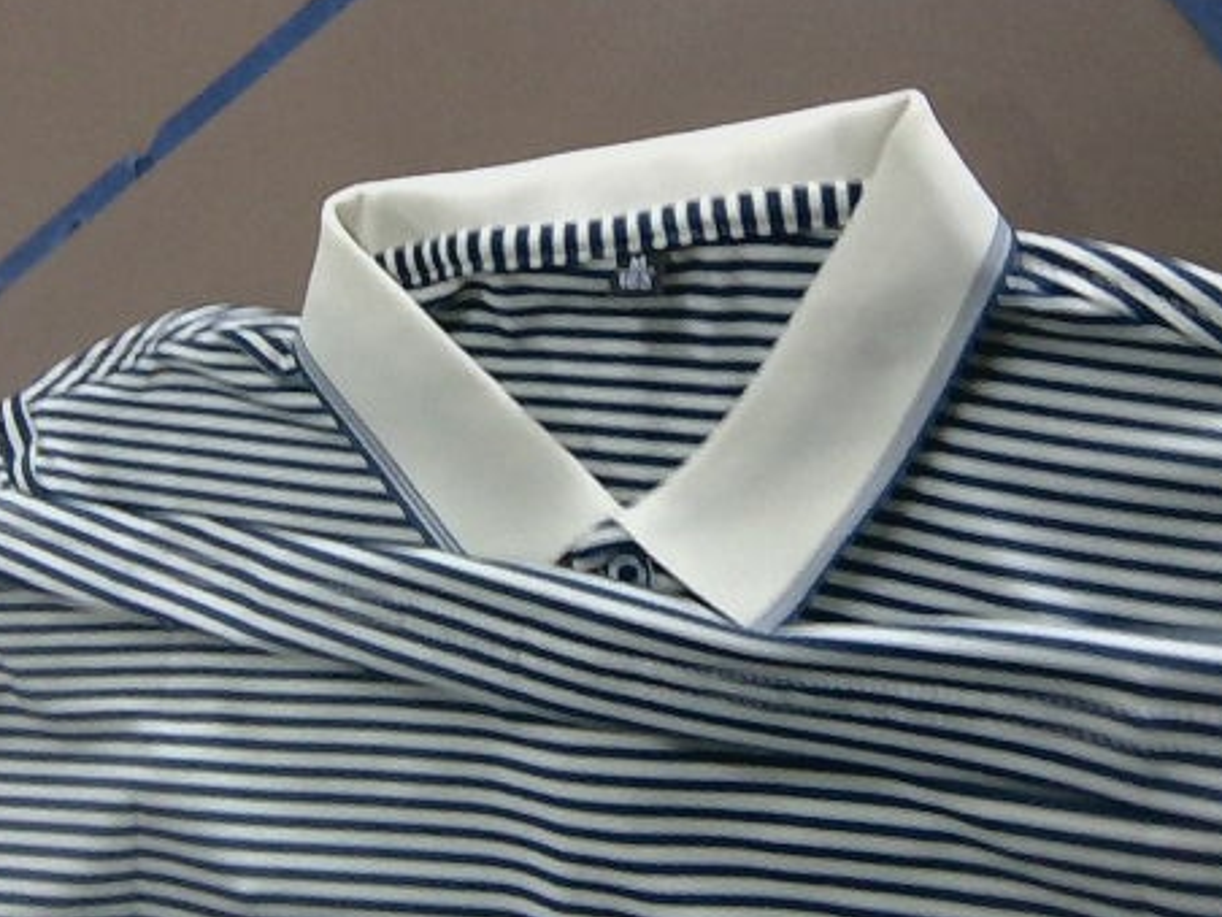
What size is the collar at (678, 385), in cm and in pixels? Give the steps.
Actual span ≈ 16.2 cm
Edges: (364, 440), (969, 336)
Span in the image = √((969 − 364)² + (440 − 336)²) = 614 px
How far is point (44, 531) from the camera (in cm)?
36.1
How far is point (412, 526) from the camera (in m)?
0.336
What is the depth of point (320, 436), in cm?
34.8
